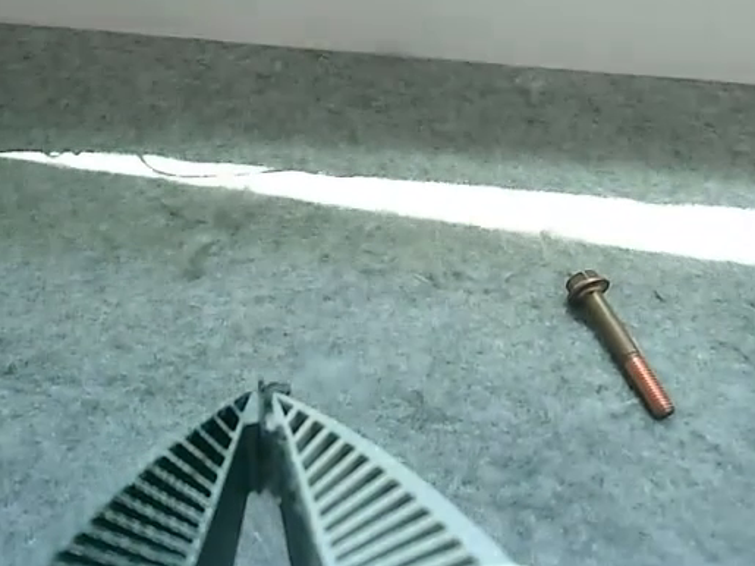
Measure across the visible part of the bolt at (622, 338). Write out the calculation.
Physical size: about 7.2 cm
Edge pixels: (575, 275), (674, 408)
Size in pixels = sqrt((674 - 575)^2 + (408 - 275)^2) = 166 px
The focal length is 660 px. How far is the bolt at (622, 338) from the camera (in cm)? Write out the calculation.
Distance = focal length * physical size / size in pixels = 660 * 7.2 / 166 = 28.6 cm
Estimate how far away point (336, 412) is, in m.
0.277
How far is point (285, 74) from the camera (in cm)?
44.7
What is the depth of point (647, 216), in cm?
36.8
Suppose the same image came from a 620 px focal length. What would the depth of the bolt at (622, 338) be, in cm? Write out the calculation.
Distance = focal length * physical size / size in pixels = 620 * 7.2 / 166 = 26.9 cm
